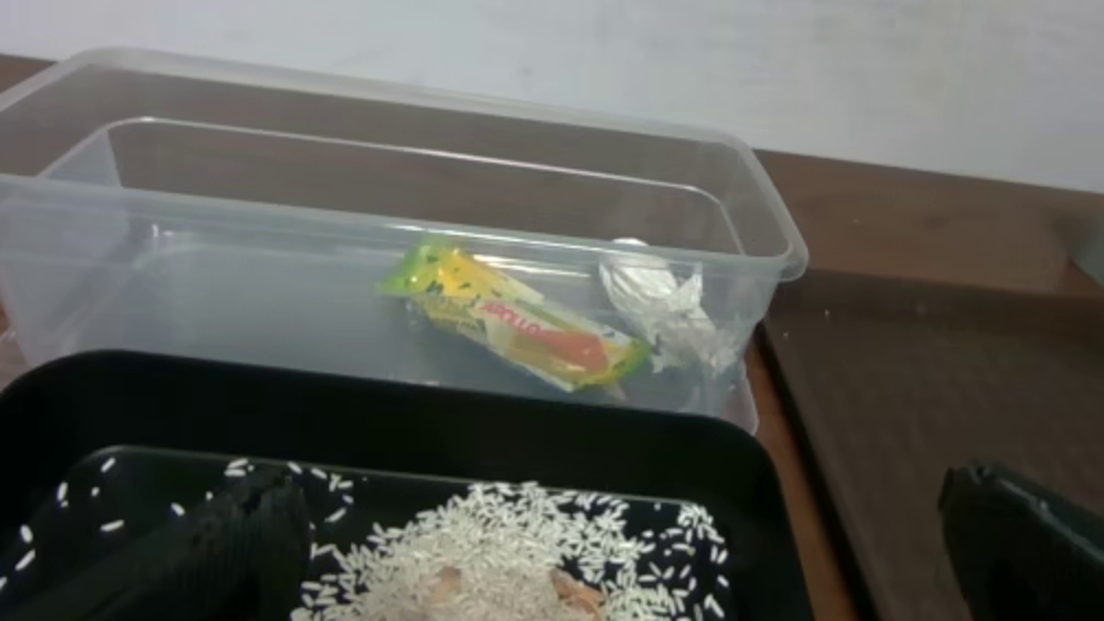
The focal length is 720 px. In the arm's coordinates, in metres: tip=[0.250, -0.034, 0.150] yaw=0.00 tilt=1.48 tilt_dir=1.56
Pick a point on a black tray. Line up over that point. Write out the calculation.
Black tray: pixel (172, 413)
Where the gripper would land: below the picture
Gap right in the picture ≈ -0.140 m
Gap up in the picture ≈ 0.127 m
Picture right, in the arm's axes = (cos(yaw), sin(yaw)) = (cos(0.00), sin(0.00)) = (1.000, 0.000)
Picture up, in the arm's axes = (-sin(yaw), cos(yaw)) = (0.000, 1.000)
Move = gap right × picture right + gap up × picture up = -0.140 × (1.000, 0.000) + 0.127 × (0.000, 1.000) = (-0.140, 0.127) m
Goal = tip + move = (0.250, -0.034) + (-0.140, 0.127) = (0.110, 0.093) m
Length of the move = √((-0.140)² + 0.127²) = 0.189 m
Lined up already (within 0.02 m)? 0.189 ≥ 0.02, so no
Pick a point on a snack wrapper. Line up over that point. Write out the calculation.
Snack wrapper: pixel (475, 301)
Where the gripper would land: below the picture
Gap right in the picture ≈ -0.037 m
Gap up in the picture ≈ 0.155 m
Picture right, in the arm's axes = (cos(yaw), sin(yaw)) = (cos(0.00), sin(0.00)) = (1.000, 0.000)
Picture up, in the arm's axes = (-sin(yaw), cos(yaw)) = (0.000, 1.000)
Move = gap right × picture right + gap up × picture up = -0.037 × (1.000, 0.000) + 0.155 × (0.000, 1.000) = (-0.037, 0.155) m
Goal = tip + move = (0.250, -0.034) + (-0.037, 0.155) = (0.213, 0.121) m
Length of the move = √((-0.037)² + 0.155²) = 0.159 m
Lined up already (within 0.02 m)? 0.159 ≥ 0.02, so no
